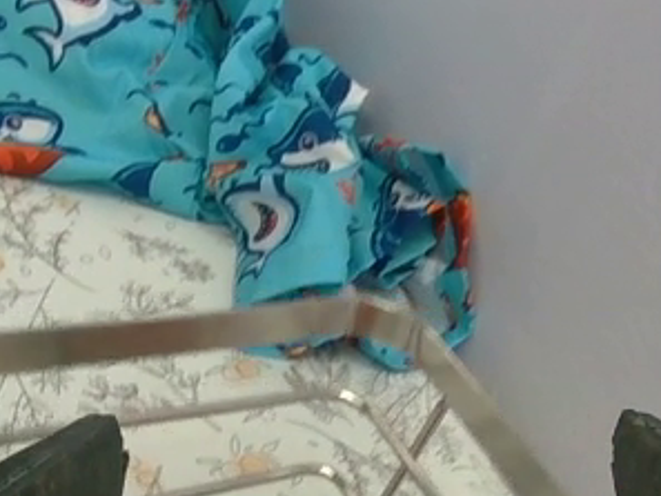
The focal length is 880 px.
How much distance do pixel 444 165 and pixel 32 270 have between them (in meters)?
0.207

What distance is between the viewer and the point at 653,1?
345 millimetres

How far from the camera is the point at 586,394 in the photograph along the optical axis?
1.207 feet

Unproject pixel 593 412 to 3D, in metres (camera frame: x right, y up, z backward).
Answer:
(0.112, -0.070, -0.365)

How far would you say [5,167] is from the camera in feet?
1.536

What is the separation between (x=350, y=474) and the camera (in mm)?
356

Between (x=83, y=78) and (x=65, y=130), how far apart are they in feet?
0.098

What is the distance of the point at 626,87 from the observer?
0.356m

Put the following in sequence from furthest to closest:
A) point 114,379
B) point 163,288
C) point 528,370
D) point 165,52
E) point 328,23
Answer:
point 328,23
point 165,52
point 163,288
point 528,370
point 114,379

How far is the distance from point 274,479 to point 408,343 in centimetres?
12.0

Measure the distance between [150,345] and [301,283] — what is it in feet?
0.482

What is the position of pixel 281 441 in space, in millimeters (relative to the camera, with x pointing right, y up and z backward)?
(-20, -81, -362)

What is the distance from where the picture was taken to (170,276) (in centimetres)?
43.8

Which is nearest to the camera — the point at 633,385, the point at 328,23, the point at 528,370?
the point at 633,385

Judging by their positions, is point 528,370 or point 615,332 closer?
point 615,332

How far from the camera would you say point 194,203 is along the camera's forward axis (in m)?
0.480

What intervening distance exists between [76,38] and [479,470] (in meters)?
0.320

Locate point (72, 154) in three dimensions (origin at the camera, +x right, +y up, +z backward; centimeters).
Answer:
(-13.5, 4.8, -47.2)

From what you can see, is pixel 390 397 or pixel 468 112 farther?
pixel 468 112

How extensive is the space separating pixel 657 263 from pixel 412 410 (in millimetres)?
129

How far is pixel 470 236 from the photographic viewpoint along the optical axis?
0.445m

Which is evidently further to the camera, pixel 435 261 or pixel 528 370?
pixel 435 261

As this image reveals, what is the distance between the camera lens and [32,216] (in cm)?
45.0
